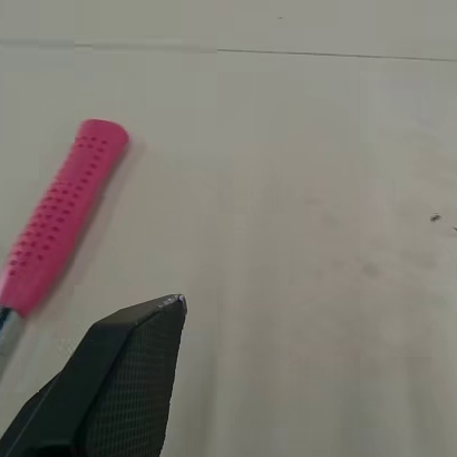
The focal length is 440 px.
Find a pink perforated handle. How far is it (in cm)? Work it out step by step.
Location: (41, 251)
Edge pixels: (39, 205), (81, 229)
Apparent span = √((81 - 39)² + (229 - 205)²) = 48 px
True span ≈ 2.0 cm
Depth = focal length · true span / apparent span = 440 · 2.0 / 48 = 18.3 cm
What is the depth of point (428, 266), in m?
0.186
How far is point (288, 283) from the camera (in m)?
0.181
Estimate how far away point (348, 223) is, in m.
0.198
